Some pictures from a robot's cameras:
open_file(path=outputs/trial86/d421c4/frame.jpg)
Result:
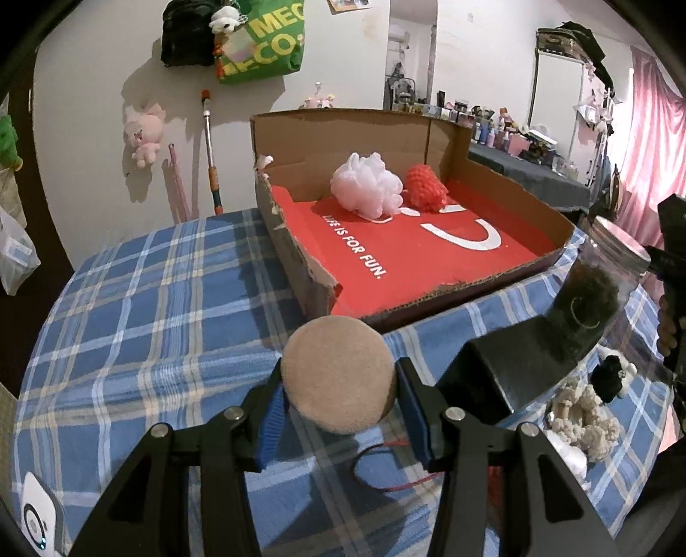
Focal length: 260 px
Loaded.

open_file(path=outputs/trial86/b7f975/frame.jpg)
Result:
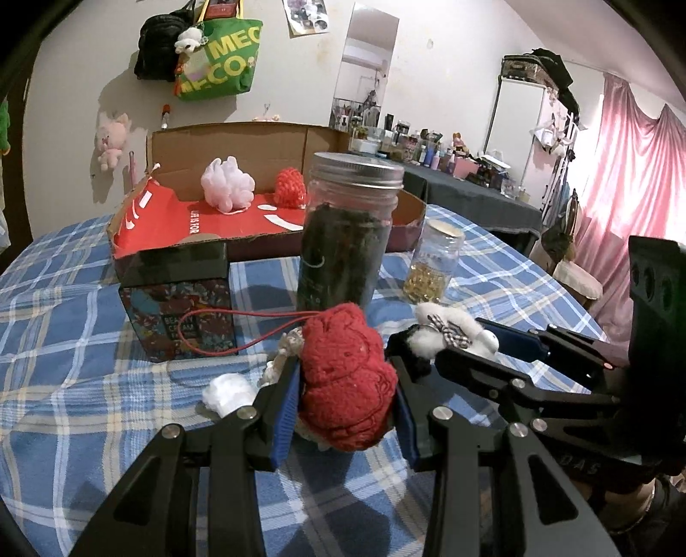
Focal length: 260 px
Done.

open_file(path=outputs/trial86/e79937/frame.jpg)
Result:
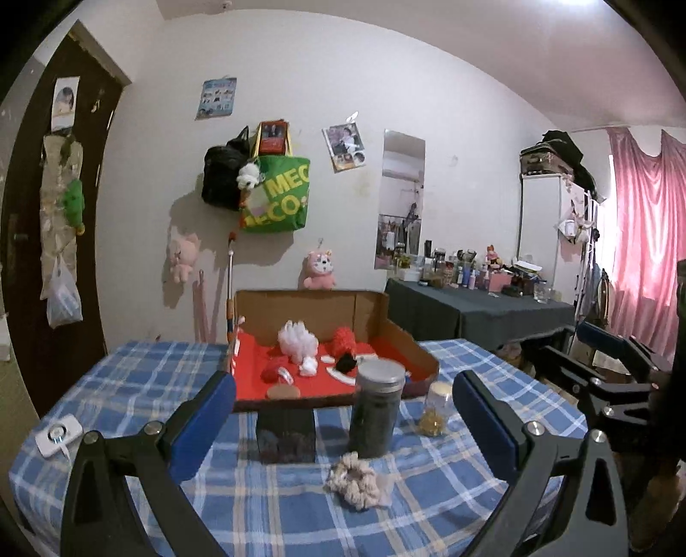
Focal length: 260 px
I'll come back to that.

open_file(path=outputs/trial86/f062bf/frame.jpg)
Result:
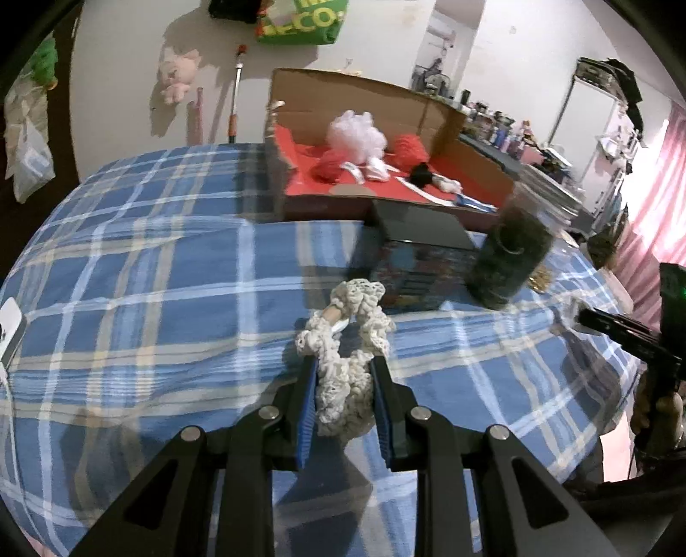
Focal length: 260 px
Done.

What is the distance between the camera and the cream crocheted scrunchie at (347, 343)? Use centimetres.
15.3 centimeters
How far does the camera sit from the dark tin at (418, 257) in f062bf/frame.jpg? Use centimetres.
14.5 centimeters
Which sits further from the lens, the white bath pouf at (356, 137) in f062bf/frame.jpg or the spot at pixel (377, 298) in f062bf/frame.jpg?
the white bath pouf at (356, 137) in f062bf/frame.jpg
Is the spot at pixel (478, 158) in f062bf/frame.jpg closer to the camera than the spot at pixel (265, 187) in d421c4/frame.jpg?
nope
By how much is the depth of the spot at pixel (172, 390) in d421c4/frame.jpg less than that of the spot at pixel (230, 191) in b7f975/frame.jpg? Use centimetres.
19.4 centimeters
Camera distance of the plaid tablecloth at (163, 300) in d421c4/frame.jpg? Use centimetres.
21.0 centimeters
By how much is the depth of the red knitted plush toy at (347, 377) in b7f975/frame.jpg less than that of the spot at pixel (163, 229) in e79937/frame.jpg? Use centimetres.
107.2 centimeters
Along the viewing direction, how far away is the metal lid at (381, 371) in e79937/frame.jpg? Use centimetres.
29.2 centimeters
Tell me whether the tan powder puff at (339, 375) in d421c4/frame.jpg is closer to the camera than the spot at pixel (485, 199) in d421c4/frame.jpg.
yep
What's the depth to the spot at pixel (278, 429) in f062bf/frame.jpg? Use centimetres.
7.5 centimeters
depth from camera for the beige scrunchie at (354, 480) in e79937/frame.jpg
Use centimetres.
23.3 centimeters
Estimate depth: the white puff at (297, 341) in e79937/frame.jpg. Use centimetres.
52.7 centimeters
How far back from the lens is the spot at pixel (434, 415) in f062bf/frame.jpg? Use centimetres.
7.5 centimeters
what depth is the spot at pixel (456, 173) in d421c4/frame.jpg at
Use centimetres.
41.9 centimeters
